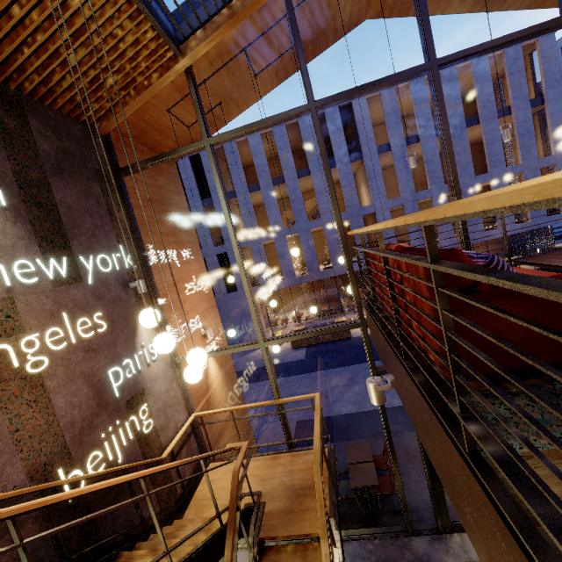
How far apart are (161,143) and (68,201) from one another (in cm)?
361

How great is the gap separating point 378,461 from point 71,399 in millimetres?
7078

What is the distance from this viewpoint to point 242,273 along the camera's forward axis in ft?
17.9

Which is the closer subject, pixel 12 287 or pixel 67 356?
pixel 12 287

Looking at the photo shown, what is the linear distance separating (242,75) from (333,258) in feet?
54.0

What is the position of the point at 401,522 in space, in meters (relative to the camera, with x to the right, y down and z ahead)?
(2.62, 5.23, 6.10)

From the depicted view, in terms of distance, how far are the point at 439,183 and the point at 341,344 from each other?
44.4 feet

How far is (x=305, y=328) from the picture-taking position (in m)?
21.5

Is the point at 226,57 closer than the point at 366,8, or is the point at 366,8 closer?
the point at 226,57

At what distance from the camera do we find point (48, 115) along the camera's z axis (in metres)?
4.37

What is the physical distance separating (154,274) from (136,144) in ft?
10.3

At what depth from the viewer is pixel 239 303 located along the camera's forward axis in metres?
23.5

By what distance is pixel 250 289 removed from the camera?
5535 millimetres

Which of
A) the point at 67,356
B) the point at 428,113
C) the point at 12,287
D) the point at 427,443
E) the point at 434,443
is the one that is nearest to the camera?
the point at 434,443

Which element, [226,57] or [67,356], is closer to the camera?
[67,356]

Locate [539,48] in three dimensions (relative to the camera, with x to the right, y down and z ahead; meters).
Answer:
(16.75, -15.05, 18.20)

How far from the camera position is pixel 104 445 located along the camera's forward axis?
3971mm

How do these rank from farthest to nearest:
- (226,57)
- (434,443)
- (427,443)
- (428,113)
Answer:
(428,113) > (226,57) > (427,443) > (434,443)

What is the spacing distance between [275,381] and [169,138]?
6.45m

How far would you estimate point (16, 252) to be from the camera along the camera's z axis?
3443mm

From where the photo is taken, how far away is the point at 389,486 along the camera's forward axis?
648cm

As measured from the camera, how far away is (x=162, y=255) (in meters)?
6.55

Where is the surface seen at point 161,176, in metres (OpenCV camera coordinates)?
(-3.12, -2.71, 7.32)
